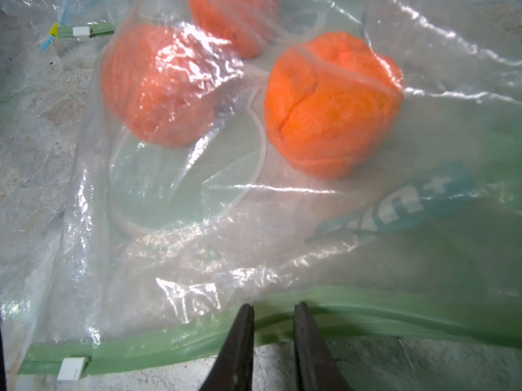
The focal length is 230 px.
Relative to the gripper's current aim, how far over and up or down is the white slider at (72,368)?
a. right by 0.099 metres, up by 0.041 metres b. right by 0.099 metres, down by 0.041 metres c. left by 0.099 metres, down by 0.041 metres d. left by 0.099 metres, up by 0.041 metres
c.
